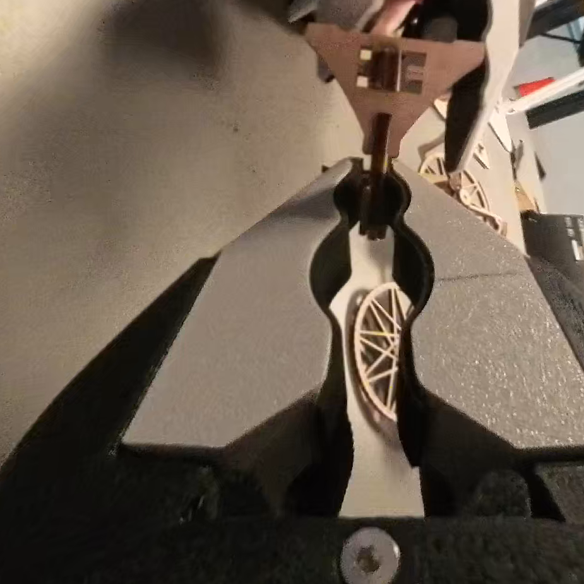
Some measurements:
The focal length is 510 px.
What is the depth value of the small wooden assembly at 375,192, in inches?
4.8 inches
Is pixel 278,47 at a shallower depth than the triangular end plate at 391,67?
No
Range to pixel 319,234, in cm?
10.1 centimetres
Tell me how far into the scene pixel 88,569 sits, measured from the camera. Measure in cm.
6.2 centimetres
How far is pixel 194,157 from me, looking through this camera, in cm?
17.9 centimetres
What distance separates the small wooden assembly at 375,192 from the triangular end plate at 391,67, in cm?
3.0 centimetres
